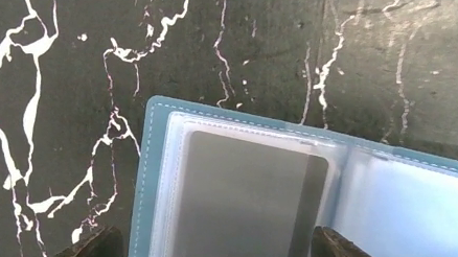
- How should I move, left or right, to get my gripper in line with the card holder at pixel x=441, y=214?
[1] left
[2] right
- 2
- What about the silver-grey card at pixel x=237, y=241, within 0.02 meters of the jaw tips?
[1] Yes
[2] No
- 2
